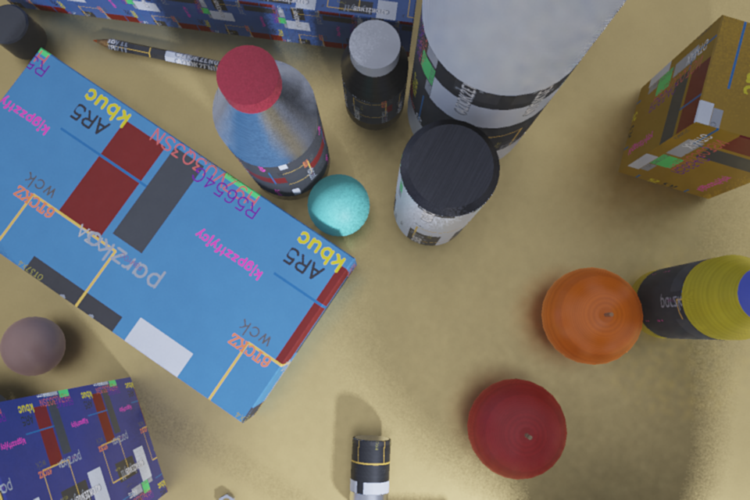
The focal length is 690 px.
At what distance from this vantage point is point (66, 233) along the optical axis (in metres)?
0.444

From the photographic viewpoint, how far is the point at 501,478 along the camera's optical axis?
0.473 meters

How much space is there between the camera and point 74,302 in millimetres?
439

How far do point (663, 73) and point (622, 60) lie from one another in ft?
0.173

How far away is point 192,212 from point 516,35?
0.251 meters

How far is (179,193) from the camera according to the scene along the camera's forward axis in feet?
1.467

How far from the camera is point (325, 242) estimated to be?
444mm

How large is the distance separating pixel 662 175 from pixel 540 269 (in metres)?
0.105

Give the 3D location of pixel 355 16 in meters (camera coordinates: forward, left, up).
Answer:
(0.453, 0.013, 0.154)

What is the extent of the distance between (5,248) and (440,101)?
293mm

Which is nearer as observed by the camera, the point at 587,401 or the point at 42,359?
the point at 42,359

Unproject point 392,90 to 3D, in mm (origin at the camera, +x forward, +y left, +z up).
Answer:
(429, -11, 100)

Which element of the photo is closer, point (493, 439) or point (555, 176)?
point (493, 439)

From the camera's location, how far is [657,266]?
49.0 cm

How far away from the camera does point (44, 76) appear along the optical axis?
456 millimetres

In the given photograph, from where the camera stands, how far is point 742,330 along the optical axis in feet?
1.223

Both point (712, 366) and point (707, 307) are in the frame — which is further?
point (712, 366)
